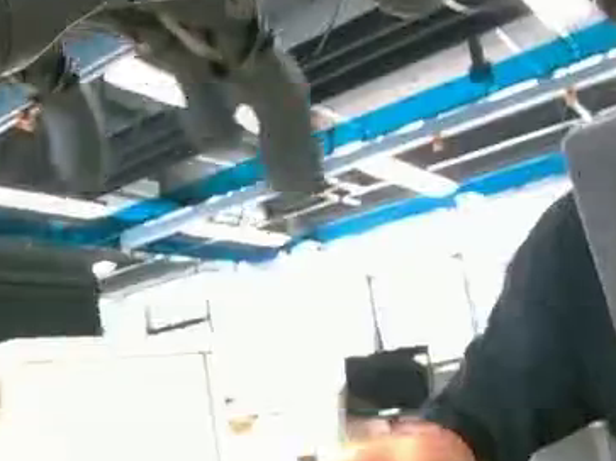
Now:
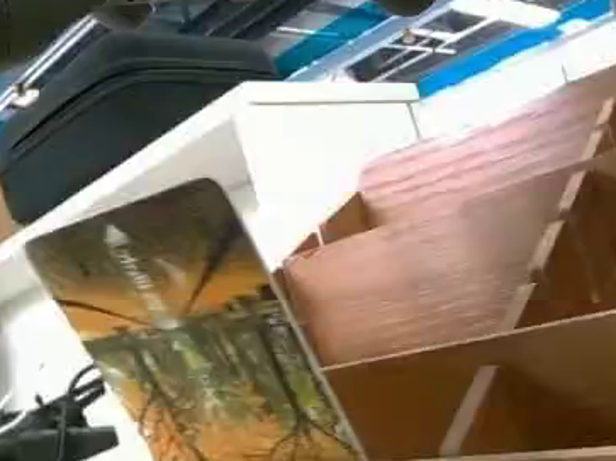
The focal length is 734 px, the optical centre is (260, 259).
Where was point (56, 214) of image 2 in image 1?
out of view
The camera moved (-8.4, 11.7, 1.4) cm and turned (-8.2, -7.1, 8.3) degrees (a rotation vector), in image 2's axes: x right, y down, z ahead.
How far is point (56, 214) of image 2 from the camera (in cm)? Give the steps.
In image 1: out of view, so can't triangulate
Estimated depth ≈ 66.2 cm
